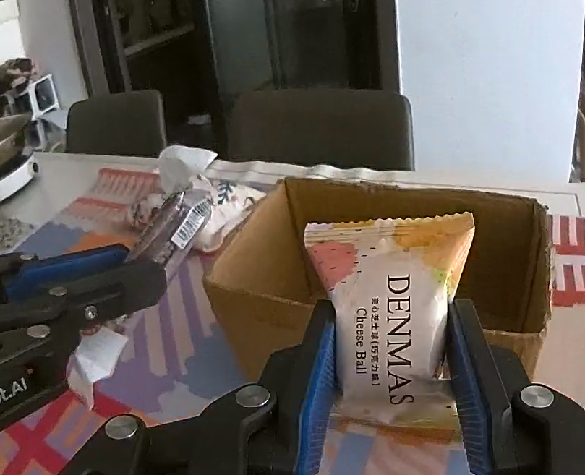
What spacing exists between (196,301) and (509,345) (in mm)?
381

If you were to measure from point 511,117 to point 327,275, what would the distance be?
1.395 meters

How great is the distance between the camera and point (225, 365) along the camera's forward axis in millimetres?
434

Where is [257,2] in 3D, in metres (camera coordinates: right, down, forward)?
(-0.166, -0.867, 1.512)

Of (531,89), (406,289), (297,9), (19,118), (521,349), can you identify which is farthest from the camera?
(297,9)

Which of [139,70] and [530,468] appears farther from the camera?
[139,70]

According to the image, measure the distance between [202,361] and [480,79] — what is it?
1.215 meters

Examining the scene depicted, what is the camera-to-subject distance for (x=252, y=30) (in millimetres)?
1593

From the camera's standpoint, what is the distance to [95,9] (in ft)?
6.020

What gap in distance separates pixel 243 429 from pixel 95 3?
231.4 cm

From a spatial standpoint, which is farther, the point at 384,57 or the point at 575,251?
the point at 384,57

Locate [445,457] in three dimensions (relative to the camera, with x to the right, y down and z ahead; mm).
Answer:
(110, 177, 306)

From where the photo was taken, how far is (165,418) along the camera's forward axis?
0.388 meters

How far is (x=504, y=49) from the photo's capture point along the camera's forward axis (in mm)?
1153

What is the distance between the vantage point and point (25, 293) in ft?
0.485

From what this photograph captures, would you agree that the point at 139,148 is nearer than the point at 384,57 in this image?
Yes

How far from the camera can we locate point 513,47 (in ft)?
3.728

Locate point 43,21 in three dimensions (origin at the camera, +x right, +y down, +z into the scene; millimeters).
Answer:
(-1376, -1042, 1871)

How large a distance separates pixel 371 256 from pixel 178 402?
0.351m

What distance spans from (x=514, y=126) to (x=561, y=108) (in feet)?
0.562

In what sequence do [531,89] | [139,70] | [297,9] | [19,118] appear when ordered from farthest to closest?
[139,70], [297,9], [531,89], [19,118]

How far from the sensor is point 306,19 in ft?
4.849

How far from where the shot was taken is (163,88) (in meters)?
2.470
